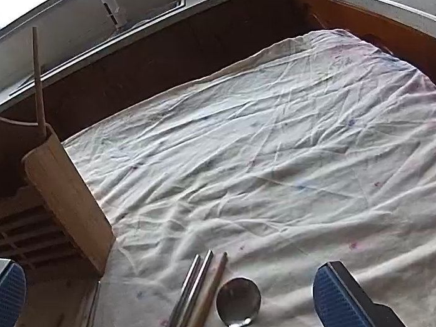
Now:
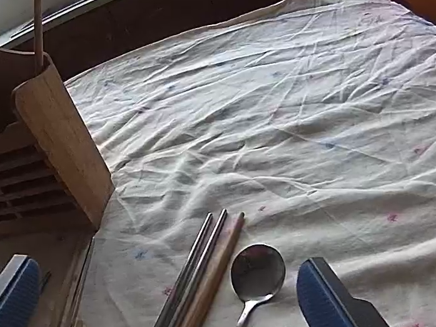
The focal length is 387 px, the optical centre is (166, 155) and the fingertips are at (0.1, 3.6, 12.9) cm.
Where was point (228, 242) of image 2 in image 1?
[213, 278]
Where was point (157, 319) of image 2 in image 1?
out of view
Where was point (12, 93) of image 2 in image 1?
[22, 161]
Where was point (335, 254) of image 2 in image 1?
[303, 281]
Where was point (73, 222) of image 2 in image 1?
[81, 270]
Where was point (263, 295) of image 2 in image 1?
[243, 319]
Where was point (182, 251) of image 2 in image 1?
[175, 289]
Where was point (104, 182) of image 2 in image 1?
[106, 233]
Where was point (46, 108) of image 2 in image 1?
[52, 173]
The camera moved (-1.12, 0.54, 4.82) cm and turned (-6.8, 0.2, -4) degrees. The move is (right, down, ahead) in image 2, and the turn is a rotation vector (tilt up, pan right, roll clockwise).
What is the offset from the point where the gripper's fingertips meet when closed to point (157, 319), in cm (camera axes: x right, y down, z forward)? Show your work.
Same point in image 1: out of view, so can't triangulate
Estimated depth ≈ 22.9 cm
Right of the camera ≈ -0.6 cm
Down from the camera ≈ 10.4 cm
From the fingertips = (right, down, depth) - fingertips = (-0.6, 10.4, 22.9) - (0.1, 3.6, 12.9) = (-0.7, 6.8, 10.0) cm
Would closing now pinch that exact spot? no
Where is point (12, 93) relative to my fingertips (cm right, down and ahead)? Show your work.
Same point in image 1: (22, 161)
Lens distortion: too large to triangulate
Estimated depth ≈ 26.2 cm
Right of the camera ≈ -11.1 cm
Down from the camera ≈ -4.5 cm
From the fingertips = (right, down, depth) - fingertips = (-11.1, -4.5, 26.2) - (0.1, 3.6, 12.9) = (-11.2, -8.1, 13.3) cm
Would closing now pinch that exact spot? no
